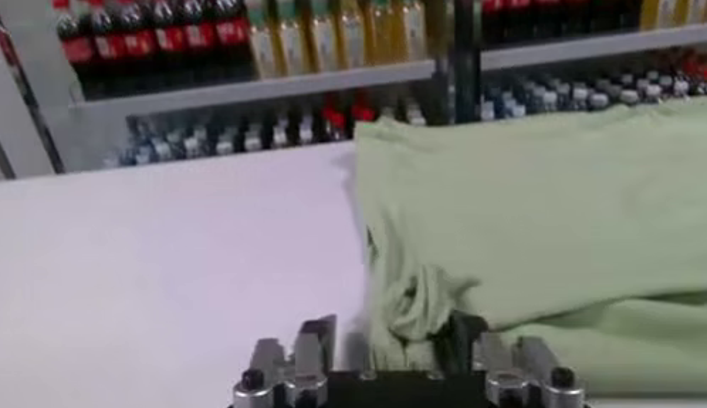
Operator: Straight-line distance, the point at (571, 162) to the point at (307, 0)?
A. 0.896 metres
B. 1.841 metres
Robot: A.
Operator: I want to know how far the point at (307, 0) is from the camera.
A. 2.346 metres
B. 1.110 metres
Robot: B.
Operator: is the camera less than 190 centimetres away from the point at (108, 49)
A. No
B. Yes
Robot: B.
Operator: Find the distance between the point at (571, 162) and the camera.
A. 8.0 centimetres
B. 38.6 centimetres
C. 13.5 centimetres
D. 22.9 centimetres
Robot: B.
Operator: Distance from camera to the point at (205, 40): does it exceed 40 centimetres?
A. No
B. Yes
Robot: B.
